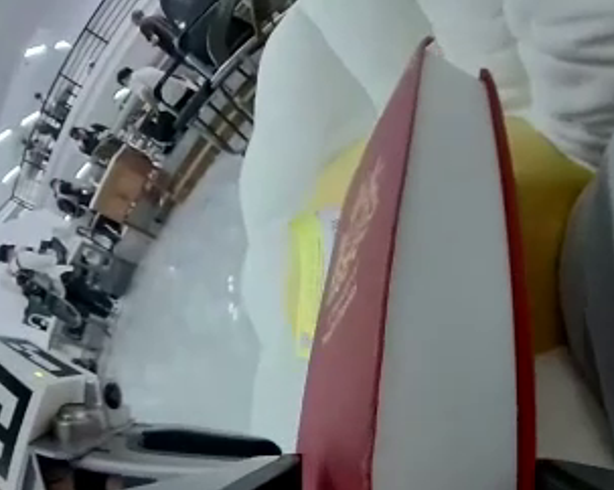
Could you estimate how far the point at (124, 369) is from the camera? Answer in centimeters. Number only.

244.8

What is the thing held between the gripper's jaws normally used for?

It is a book, which is normally used for reading.

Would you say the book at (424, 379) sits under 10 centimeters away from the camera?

yes

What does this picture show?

A robot gripper holds a thick book with a red cover and pale pages in front of white padded material, with people and furniture in a large room behind it.

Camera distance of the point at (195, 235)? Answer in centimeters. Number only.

211.1

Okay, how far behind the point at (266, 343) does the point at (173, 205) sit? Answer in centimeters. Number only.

274.7

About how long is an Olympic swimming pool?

50 metres

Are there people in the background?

Yes, there are several.

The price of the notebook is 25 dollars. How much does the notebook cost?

25 dollars

